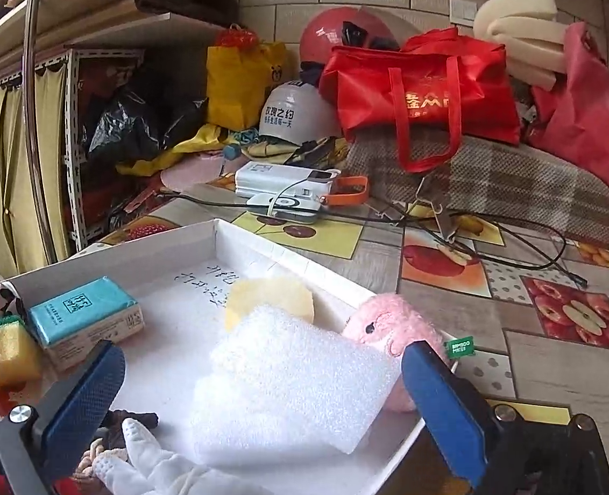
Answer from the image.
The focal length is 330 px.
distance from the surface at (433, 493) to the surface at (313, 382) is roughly 10 cm
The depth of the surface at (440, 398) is 8 cm.
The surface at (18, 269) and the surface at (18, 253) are 10 cm apart.
